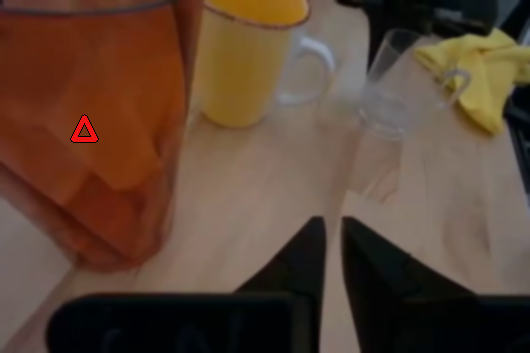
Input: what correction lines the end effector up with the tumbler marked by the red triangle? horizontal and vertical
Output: Left by 0.075m; up by 0.038m.
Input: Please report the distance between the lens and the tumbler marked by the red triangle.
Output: Around 0.091m.
